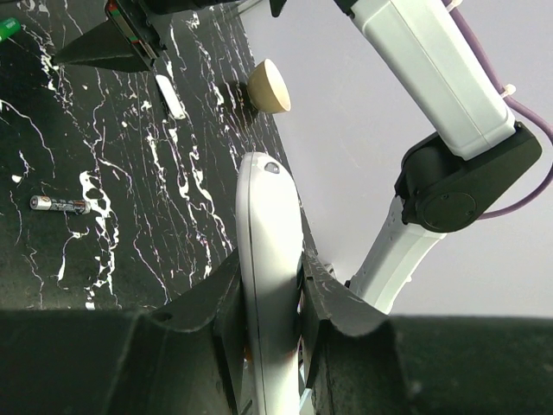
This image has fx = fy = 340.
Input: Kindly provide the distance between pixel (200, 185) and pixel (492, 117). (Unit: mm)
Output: About 336 mm
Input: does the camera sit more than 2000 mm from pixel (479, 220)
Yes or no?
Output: No
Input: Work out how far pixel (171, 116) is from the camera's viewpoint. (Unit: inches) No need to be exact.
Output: About 17 in
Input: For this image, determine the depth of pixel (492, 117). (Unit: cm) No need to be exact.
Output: About 29 cm
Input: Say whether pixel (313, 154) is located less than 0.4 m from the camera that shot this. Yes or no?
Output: No
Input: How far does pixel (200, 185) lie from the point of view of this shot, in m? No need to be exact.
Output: About 0.45 m
